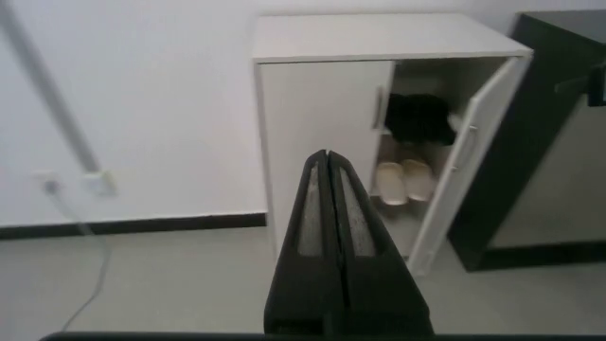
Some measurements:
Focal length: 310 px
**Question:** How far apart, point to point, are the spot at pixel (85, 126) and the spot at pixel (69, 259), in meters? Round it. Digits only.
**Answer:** 0.52

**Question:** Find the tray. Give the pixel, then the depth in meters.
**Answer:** can't see any tray

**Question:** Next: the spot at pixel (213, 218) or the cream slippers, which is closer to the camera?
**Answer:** cream slippers

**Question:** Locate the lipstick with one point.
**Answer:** no lipstick in view

